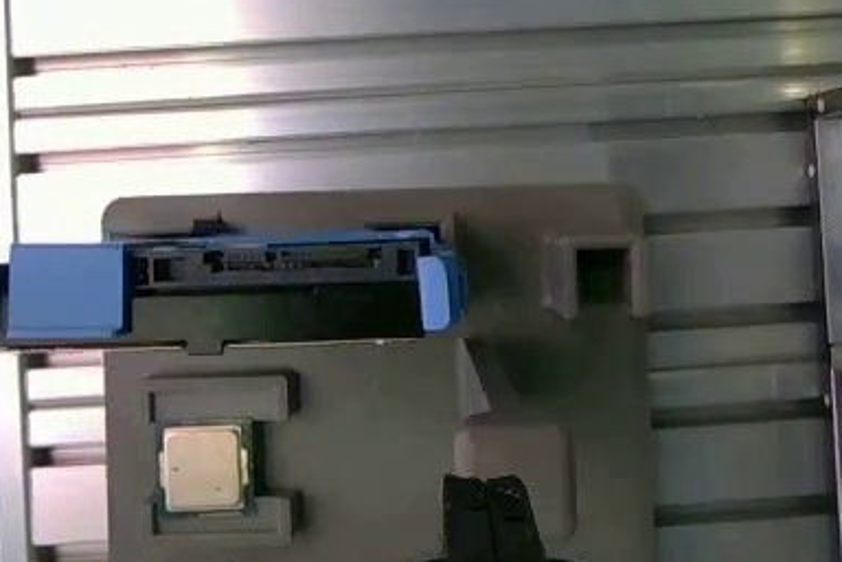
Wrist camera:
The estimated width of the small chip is 4 centimeters.
